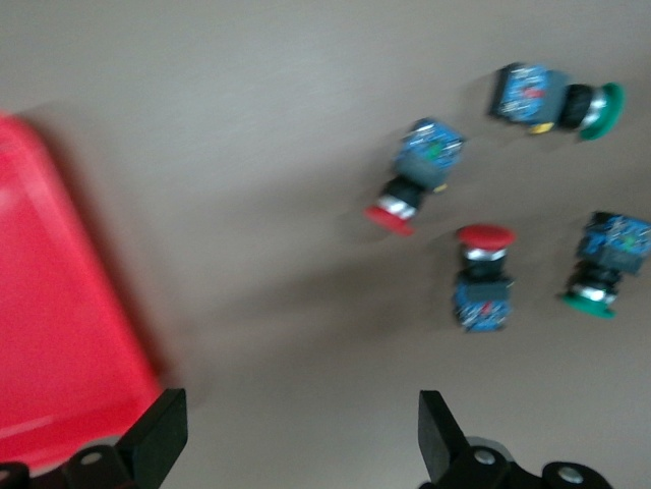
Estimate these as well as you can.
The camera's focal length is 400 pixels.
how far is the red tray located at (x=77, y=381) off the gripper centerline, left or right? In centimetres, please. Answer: left: 20.5
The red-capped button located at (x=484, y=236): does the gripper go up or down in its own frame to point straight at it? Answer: up
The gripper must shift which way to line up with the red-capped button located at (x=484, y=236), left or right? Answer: right
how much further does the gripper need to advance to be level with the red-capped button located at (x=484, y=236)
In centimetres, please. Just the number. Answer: 13.3
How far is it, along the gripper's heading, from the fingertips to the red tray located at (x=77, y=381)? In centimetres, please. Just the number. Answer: 16.5
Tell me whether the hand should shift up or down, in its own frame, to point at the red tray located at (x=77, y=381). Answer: down
